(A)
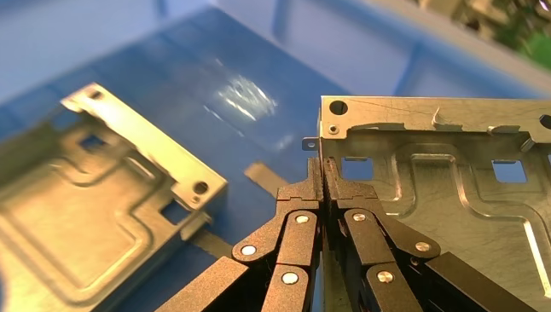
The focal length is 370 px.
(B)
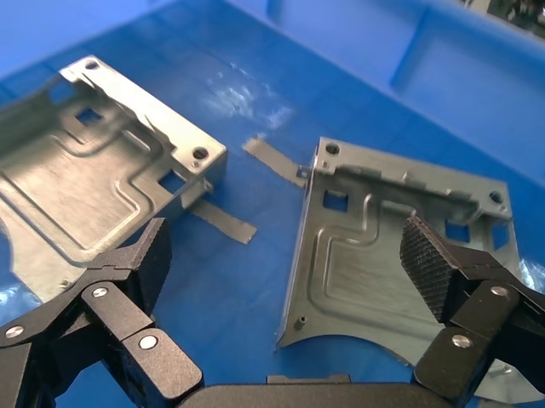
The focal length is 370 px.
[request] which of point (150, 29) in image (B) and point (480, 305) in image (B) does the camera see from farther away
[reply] point (150, 29) in image (B)
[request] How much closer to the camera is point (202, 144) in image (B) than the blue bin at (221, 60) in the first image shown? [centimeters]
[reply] 8.0 centimetres
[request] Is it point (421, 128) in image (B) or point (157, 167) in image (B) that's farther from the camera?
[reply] point (421, 128) in image (B)
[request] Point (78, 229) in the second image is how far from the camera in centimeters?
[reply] 19.3 centimetres
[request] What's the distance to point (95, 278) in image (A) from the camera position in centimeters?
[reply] 18.7 centimetres
